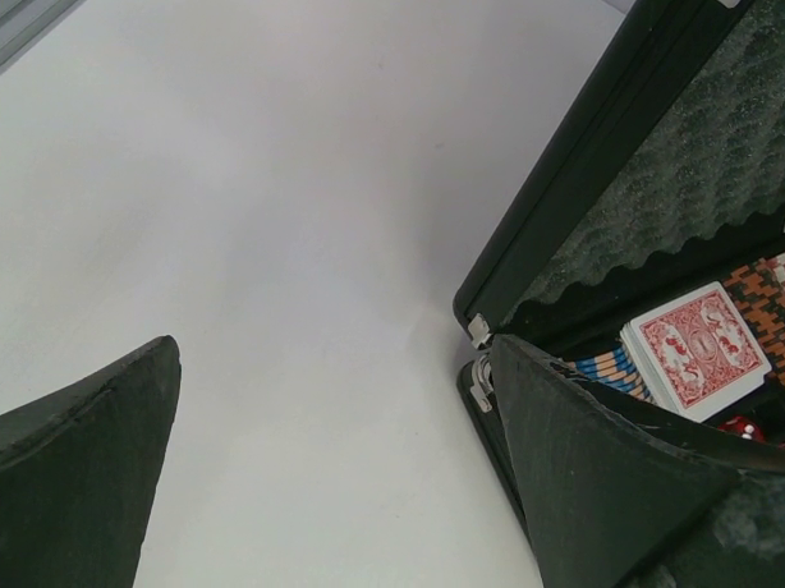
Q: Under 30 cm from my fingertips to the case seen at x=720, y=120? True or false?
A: True.
